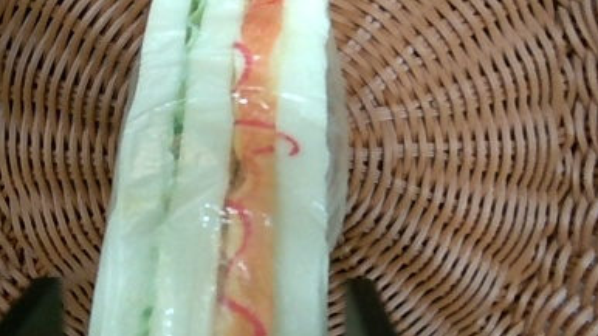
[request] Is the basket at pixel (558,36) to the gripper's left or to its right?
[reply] Right.
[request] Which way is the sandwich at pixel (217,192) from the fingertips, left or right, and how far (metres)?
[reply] Right by 0.004 m.
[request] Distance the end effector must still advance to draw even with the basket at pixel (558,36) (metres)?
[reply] Roughly 0.058 m.
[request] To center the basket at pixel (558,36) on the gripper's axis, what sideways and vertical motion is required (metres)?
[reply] Right by 0.120 m, up by 0.068 m.
